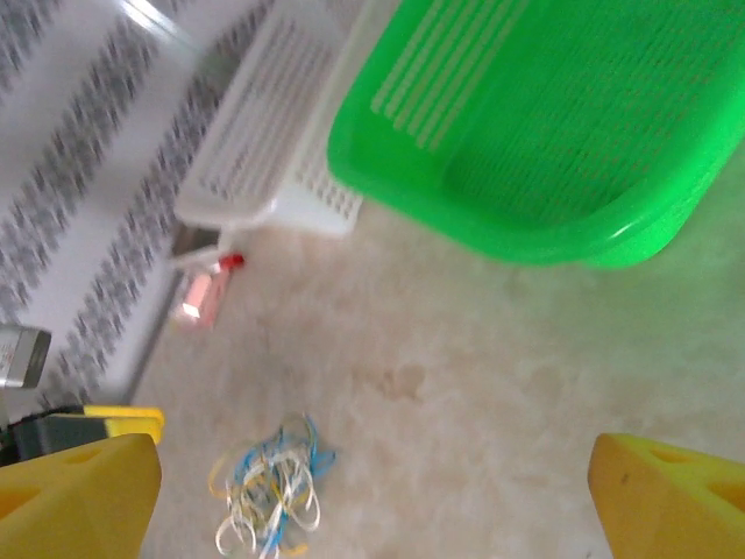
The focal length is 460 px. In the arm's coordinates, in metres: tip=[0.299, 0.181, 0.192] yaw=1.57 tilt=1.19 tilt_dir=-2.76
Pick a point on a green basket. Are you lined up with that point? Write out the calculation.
Green basket: at (560, 131)
Where the gripper would land if lowered straight down: (649, 525)
Offset right in the image ≈ 0.024 m (as if seen from straight overhead; perspective puts the point's pixel left of the landing spot)
Offset up in the image ≈ 0.242 m
Image right, in the arm's axes = (cos(yaw), sin(yaw)) = (cos(1.57), sin(1.57)) = (0.001, 1.000)
Image up, in the arm's axes = (-sin(yaw), cos(yaw)) = (-1.000, 0.001)
Move = offset right * image right + offset up * image up = 0.024 * (0.001, 1.000) + 0.242 * (-1.000, 0.001) = (-0.242, 0.024) m
Target = tip + move = (0.299, 0.181) + (-0.242, 0.024) = (0.057, 0.205) m
Length of the move = sqrt((-0.242)^2 + 0.024^2) = 0.243 m
Lined up (within 0.02 m)? 0.243 >= 0.02, so no
